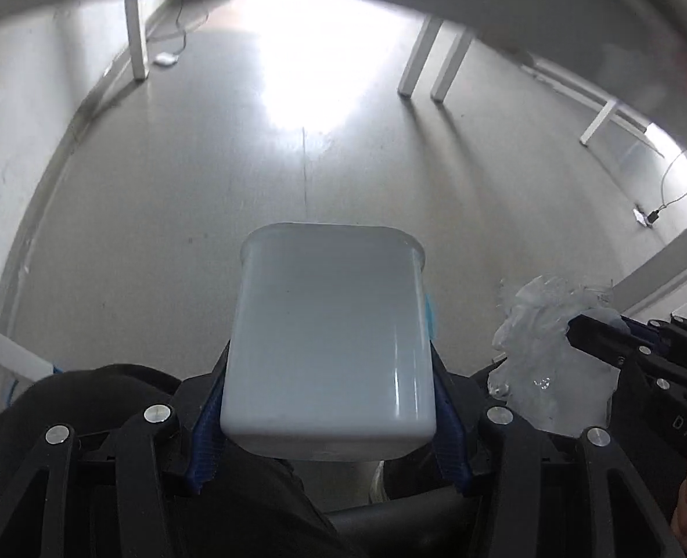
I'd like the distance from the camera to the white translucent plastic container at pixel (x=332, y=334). Maybe 0.088 metres.
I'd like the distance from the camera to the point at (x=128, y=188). Maybe 0.776 metres.
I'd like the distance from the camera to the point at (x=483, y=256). Maybe 0.939 metres.
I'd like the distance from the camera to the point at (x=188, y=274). Maybe 0.715 metres.
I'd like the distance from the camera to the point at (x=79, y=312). Maybe 0.606 metres.
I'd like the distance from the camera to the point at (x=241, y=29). Maybe 1.298 metres.
